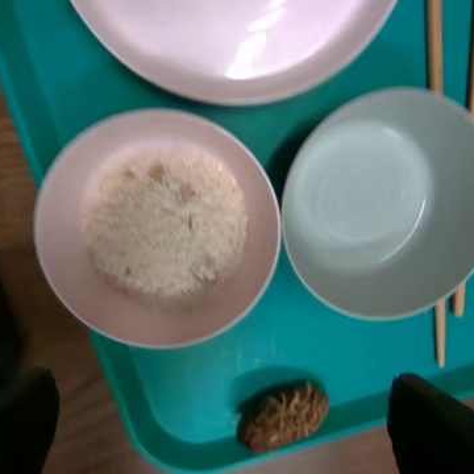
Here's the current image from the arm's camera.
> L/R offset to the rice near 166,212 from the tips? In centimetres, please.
3.2 cm left.
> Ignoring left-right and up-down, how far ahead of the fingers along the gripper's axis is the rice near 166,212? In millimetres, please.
About 150 mm.
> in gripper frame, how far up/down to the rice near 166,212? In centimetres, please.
2.0 cm down.
